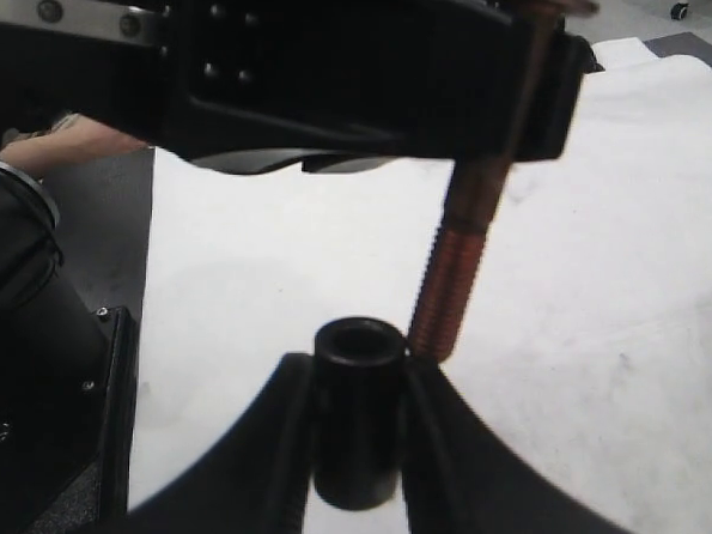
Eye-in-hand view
The spot at [168, 159] appears at a camera distance of 65.7 cm.
In this image, the depth of the spot at [626, 34] is roughly 226.6 cm.
In the comparison between the spot at [334, 52] and the spot at [174, 416], the closer to the camera is the spot at [334, 52].
